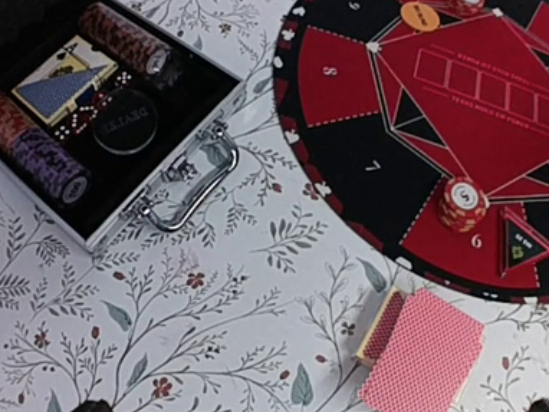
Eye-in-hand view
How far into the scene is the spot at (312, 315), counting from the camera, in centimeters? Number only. 38.4
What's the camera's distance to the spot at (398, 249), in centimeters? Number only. 40.9
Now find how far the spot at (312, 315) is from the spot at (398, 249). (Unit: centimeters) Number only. 9.5
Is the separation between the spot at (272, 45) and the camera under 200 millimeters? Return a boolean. False
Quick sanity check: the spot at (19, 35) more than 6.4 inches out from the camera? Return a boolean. True
